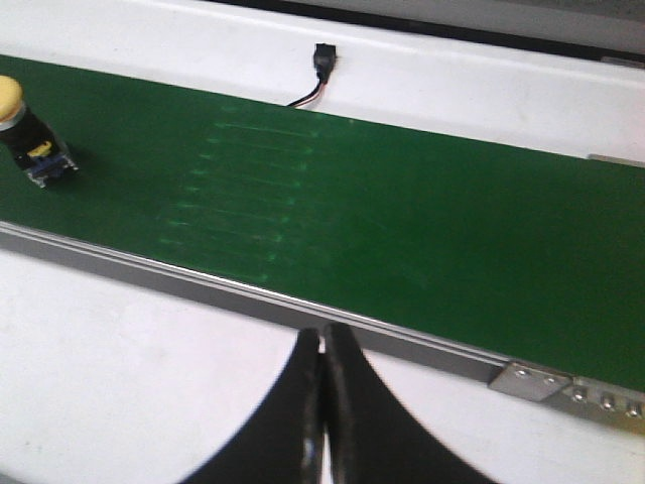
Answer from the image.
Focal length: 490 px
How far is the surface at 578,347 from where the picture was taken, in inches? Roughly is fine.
I'd say 11 inches.
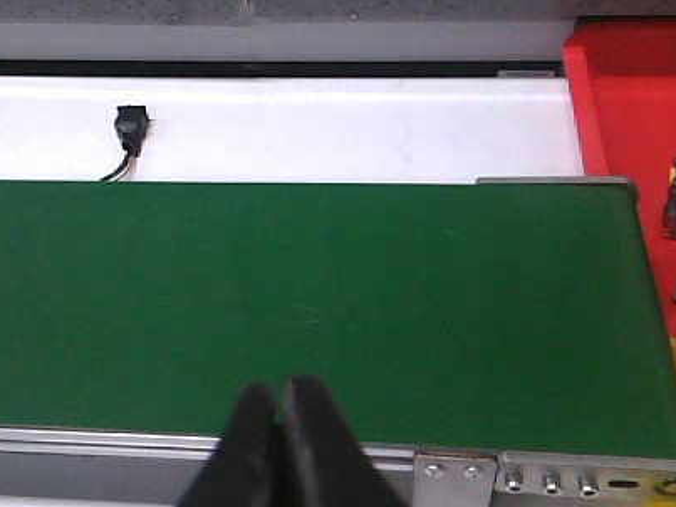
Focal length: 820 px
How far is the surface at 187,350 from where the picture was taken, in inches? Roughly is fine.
I'd say 15 inches.
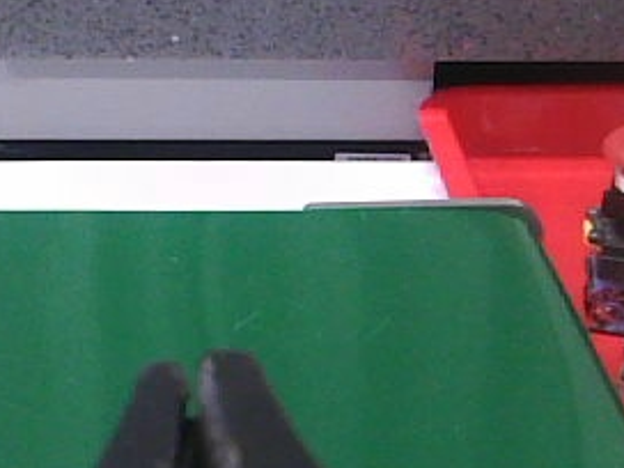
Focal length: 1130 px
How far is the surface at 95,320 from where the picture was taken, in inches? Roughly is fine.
I'd say 13 inches.
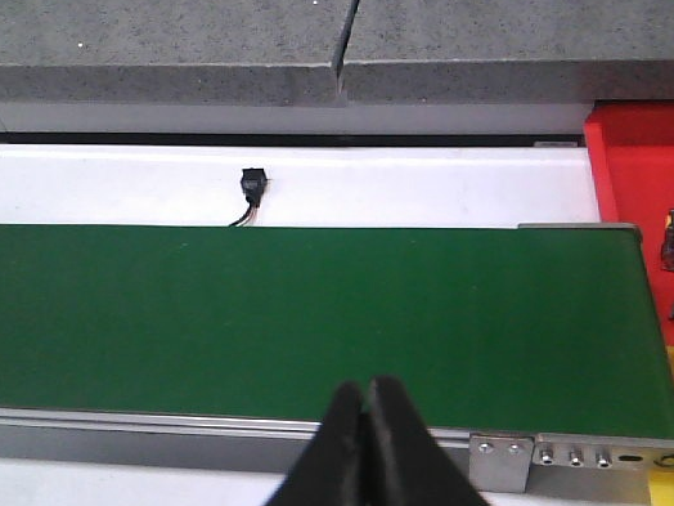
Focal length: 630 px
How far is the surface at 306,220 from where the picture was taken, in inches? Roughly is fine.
I'd say 22 inches.
